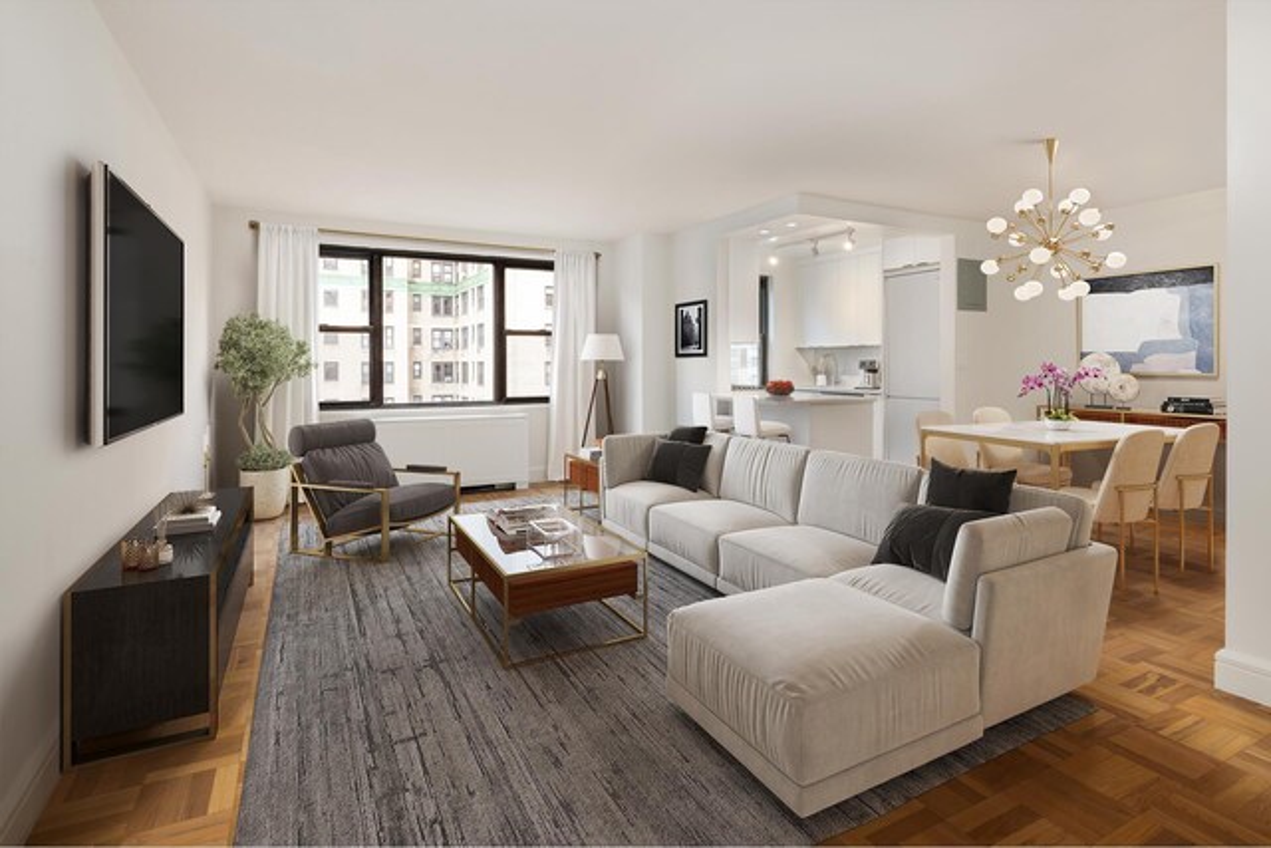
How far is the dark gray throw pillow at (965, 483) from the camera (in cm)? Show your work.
Edges: (927, 480), (1012, 492)
Real size ≈ 34.4 cm
Size in the image = sqrt((1012 - 927)^2 + (492 - 480)^2) = 86 px
Focal length ≈ 680 px
Distance from the camera = focal length * real size / size in the image = 680 * 34.4 / 86 = 272.0 cm
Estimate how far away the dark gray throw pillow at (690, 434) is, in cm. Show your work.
Edges: (667, 435), (707, 434)
Real size ≈ 27.9 cm
Size in the image = sqrt((707 - 667)^2 + (435 - 434)^2) = 40 px
Distance from the camera = focal length * real size / size in the image = 680 * 27.9 / 40 = 474.3 cm
